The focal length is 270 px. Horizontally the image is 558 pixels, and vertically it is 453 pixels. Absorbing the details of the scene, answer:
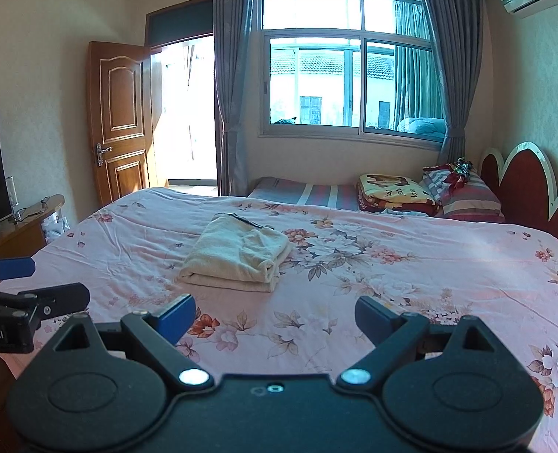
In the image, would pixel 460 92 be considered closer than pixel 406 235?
No

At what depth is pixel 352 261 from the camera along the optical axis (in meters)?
0.596

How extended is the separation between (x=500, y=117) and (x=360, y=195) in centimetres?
142.5

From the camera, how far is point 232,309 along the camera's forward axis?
453mm

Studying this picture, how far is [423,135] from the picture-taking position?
202.9 centimetres

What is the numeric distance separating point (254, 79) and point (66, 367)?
235.9 centimetres

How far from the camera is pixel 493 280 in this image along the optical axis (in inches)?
19.51

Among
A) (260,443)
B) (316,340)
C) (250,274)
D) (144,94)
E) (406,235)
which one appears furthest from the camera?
(144,94)

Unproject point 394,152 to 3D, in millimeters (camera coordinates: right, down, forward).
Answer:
(929, -605, 2030)

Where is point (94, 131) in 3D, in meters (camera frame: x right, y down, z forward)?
(-1.457, -0.766, 1.727)

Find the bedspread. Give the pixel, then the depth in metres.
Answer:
[395, 279], 0.528 metres

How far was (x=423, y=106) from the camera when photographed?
2040 mm

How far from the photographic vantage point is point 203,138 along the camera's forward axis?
314.1 centimetres

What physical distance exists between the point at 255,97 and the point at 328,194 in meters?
1.023

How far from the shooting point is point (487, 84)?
155.5 cm

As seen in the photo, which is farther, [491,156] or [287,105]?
[287,105]

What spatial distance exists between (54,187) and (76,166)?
26.4 centimetres

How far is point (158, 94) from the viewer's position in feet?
7.679

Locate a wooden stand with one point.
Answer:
(24, 240)
